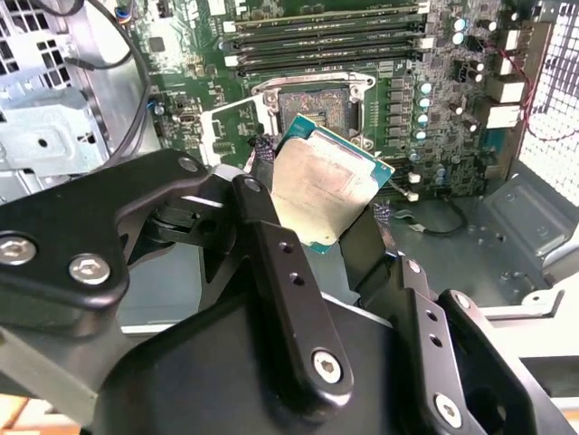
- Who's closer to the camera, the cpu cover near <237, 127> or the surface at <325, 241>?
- Closer: the surface at <325, 241>
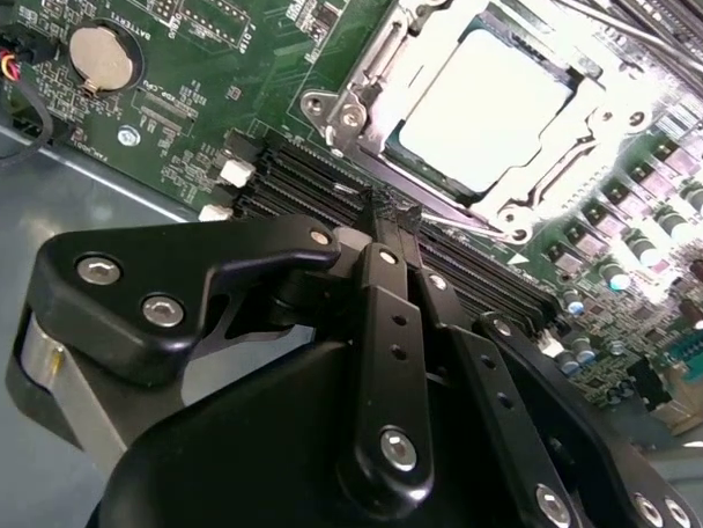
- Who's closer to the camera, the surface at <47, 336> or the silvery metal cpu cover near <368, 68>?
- Closer: the surface at <47, 336>
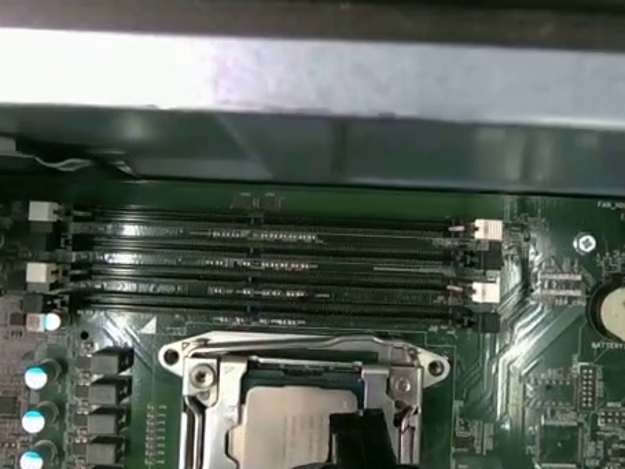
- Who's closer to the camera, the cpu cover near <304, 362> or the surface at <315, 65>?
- Closer: the surface at <315, 65>
